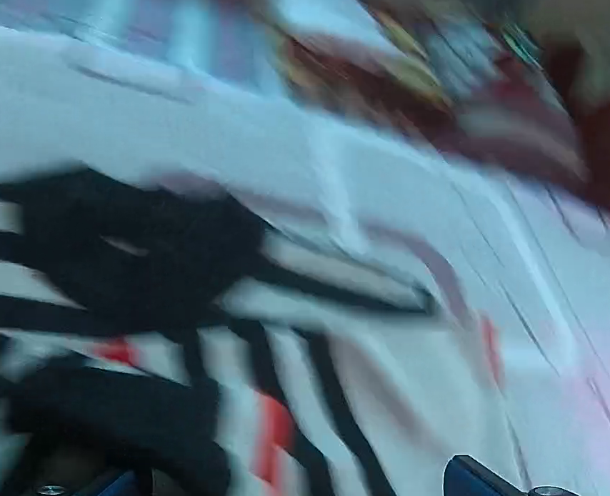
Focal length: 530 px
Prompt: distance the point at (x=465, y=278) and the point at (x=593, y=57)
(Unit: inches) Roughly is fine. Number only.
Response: 73

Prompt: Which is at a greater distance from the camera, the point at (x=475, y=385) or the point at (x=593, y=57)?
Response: point at (x=593, y=57)

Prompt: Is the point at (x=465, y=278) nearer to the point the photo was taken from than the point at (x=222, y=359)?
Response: Nope.

